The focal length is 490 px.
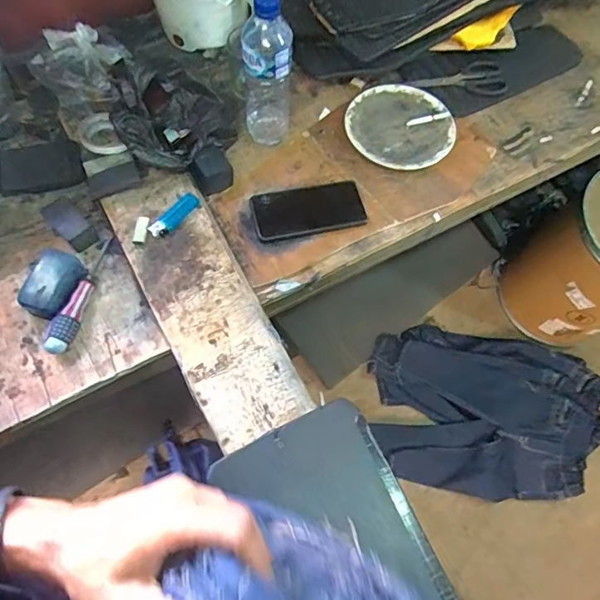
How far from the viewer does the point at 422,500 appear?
138.2 centimetres

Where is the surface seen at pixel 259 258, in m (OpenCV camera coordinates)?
(-0.057, -0.058, 0.687)

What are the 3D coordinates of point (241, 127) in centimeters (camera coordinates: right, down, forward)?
(-9.3, -27.5, 77.9)

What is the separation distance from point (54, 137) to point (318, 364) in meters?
0.950

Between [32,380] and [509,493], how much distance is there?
1253mm

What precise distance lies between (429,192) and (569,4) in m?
0.541

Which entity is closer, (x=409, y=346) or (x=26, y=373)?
(x=26, y=373)

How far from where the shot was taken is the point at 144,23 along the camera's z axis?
0.875m

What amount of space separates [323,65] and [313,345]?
84.0cm

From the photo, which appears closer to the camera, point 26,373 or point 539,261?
point 26,373

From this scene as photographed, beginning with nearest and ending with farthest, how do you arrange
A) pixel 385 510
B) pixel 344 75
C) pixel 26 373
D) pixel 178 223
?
pixel 385 510
pixel 26 373
pixel 178 223
pixel 344 75

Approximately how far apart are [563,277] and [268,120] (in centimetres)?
111.1

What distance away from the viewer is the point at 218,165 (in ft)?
2.244

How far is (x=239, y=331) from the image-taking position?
627 mm

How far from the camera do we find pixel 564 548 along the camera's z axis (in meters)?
1.265

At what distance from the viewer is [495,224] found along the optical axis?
167.5 cm

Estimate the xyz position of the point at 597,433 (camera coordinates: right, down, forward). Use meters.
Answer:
(0.850, 0.383, 1.397)

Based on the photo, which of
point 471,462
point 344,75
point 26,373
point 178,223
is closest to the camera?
point 26,373

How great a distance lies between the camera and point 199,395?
595 millimetres

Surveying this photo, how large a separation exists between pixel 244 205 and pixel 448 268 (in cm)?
83.4

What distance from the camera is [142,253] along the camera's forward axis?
0.667 metres

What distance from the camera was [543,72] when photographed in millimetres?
866

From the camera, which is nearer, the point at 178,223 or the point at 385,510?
the point at 385,510
